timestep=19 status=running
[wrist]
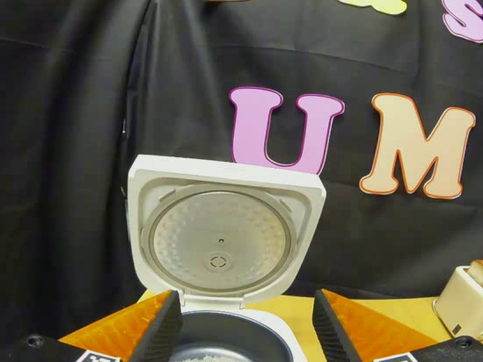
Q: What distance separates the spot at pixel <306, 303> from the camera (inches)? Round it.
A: 25
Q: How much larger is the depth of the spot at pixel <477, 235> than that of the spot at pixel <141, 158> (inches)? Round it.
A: 13
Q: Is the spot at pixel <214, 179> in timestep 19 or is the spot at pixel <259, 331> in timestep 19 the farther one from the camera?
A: spot at pixel <259, 331> in timestep 19
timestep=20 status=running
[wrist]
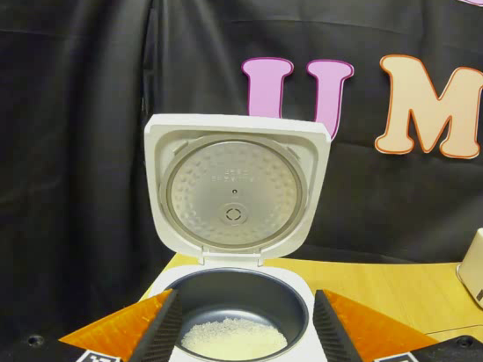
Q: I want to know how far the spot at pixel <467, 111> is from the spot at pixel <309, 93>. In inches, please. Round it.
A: 18
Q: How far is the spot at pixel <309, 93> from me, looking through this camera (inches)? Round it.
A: 27
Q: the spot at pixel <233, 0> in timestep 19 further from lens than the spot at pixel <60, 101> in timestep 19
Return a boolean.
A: True
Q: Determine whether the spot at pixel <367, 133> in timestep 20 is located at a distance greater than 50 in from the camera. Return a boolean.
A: False
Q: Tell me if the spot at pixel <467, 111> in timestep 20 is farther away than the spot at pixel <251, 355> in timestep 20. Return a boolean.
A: True
